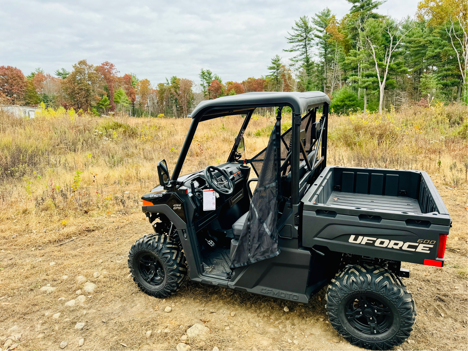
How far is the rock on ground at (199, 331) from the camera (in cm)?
271.5
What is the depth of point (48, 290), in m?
3.479
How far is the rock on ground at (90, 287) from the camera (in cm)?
350.6
